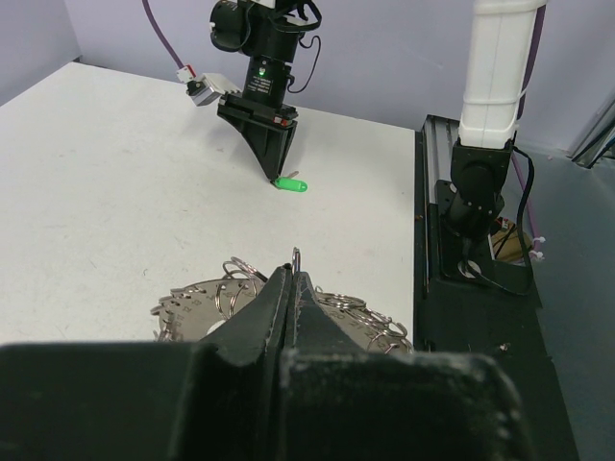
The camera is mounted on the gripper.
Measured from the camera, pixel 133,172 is 0.552 m away.
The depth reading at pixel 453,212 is 0.515 m.
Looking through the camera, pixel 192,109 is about 0.682 m away.
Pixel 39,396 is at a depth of 0.031 m.
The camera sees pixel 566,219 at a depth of 0.590 m.
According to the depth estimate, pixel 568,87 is 0.651 m from the camera.
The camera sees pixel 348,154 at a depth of 0.642 m.
